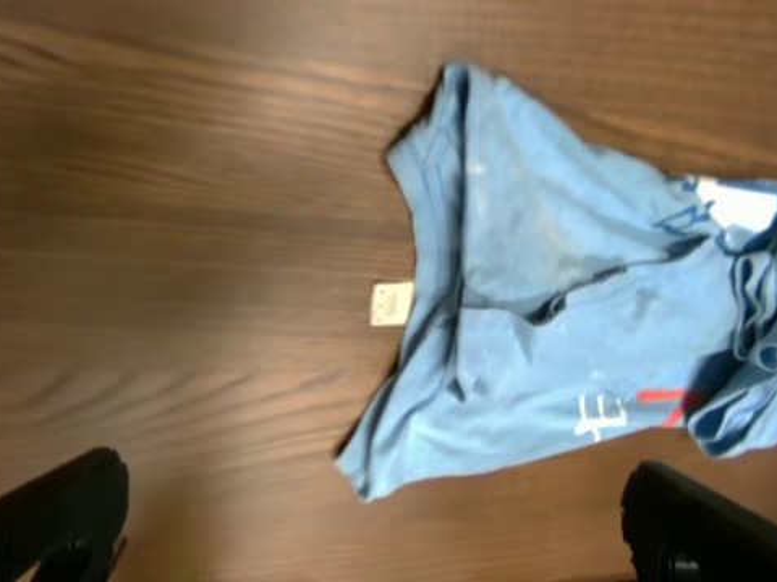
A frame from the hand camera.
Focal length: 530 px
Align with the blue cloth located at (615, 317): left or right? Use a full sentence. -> The blue cloth located at (615, 317) is positioned to the gripper's right.
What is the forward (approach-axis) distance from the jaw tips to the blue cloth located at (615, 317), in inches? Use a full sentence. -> For the fingertips to be even with the blue cloth located at (615, 317), the arm must advance 7.9 in.
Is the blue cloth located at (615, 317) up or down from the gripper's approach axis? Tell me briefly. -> Go down.
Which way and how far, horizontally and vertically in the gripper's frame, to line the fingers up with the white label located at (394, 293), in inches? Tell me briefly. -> It's 0.3 in to the right and 2.4 in down.
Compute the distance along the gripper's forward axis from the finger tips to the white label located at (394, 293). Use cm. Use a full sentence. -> Depth-wise, along the approach, the white label located at (394, 293) lies in front of the fingers by 19.7 cm.
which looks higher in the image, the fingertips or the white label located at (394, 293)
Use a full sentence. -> The white label located at (394, 293) is higher in the image.
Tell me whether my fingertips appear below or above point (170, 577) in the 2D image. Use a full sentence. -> The fingertips appear above point (170, 577) in the 2D image.
